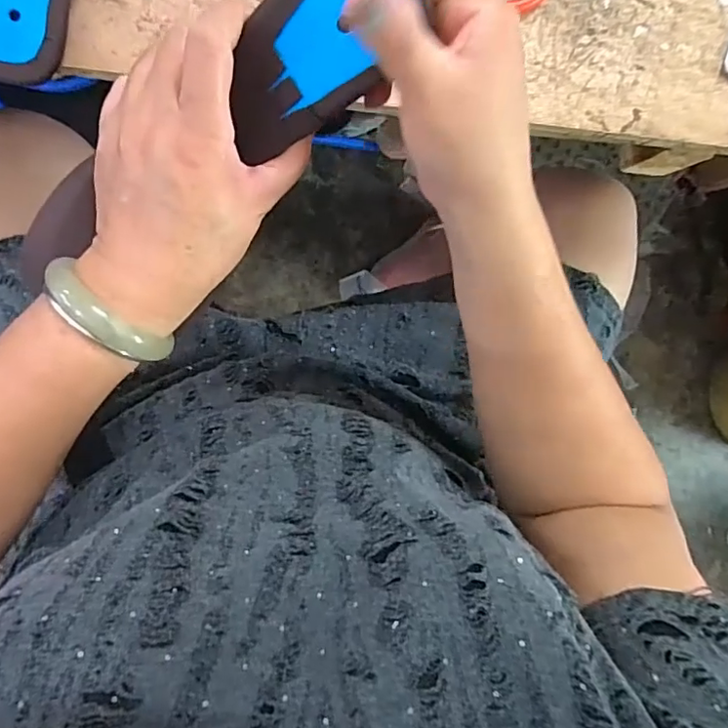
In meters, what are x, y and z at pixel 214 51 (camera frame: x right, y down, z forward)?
(-0.060, -0.125, 0.204)

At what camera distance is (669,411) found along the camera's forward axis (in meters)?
1.199

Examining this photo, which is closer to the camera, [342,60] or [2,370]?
[342,60]

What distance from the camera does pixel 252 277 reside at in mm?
1002

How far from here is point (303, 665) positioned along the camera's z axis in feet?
0.695

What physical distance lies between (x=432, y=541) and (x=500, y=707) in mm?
61

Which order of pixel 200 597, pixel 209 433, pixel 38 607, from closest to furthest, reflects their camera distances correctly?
1. pixel 38 607
2. pixel 200 597
3. pixel 209 433

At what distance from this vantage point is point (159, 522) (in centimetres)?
24.0

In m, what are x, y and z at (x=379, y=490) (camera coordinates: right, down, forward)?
(0.005, 0.061, 0.288)

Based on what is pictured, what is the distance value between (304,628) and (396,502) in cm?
7.2

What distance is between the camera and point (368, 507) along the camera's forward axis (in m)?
0.270

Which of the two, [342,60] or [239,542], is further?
[239,542]

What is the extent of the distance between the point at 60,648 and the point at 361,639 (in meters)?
0.103

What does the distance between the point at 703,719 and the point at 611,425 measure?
0.138 meters

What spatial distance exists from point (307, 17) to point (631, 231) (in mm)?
447

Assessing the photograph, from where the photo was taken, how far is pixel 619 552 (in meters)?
0.317

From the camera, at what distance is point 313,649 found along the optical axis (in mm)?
216

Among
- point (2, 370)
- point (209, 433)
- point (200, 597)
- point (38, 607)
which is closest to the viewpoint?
point (38, 607)

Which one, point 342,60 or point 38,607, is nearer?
point 38,607

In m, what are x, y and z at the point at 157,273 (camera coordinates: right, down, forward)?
(-0.094, -0.041, 0.238)

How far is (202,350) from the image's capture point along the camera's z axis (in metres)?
0.466

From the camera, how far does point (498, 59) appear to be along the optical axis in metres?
0.217

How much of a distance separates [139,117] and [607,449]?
0.293 metres
